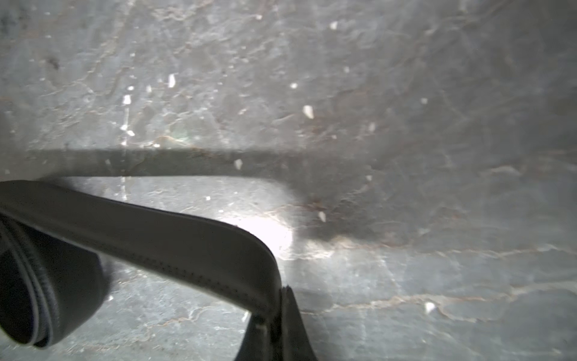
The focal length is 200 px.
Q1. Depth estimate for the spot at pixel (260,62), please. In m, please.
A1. 0.109

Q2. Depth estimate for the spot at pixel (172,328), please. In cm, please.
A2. 17.5

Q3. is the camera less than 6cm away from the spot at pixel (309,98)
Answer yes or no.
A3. No.

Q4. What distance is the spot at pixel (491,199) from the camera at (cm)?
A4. 9.9

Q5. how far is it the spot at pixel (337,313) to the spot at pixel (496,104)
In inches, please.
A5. 5.3

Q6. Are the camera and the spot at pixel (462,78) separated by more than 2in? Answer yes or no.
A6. Yes.

